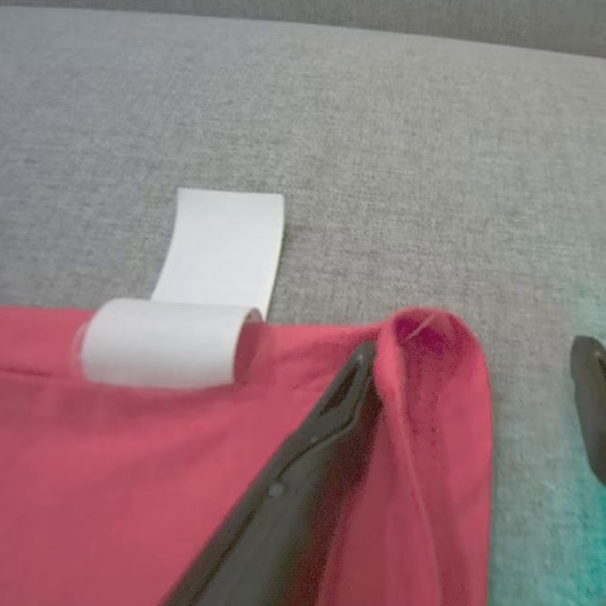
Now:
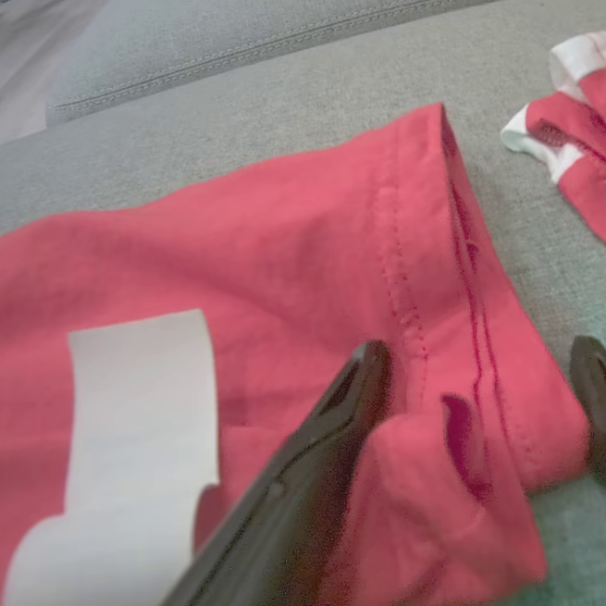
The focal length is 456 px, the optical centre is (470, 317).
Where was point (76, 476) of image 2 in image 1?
moved
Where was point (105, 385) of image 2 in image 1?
moved
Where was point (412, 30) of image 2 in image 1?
[504, 133]
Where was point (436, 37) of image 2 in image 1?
[538, 186]
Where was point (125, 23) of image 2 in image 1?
out of view
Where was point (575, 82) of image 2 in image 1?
out of view
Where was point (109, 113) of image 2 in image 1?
out of view
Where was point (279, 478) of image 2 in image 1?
on the gripper
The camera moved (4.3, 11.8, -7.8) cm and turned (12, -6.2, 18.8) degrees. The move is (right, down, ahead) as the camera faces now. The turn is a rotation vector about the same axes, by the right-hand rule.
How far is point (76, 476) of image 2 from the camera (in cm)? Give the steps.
Same point in image 1: it moved, so can't triangulate
Estimated depth ≈ 8.2 cm
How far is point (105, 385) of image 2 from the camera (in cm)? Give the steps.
Same point in image 1: it moved, so can't triangulate
Estimated depth ≈ 8.9 cm
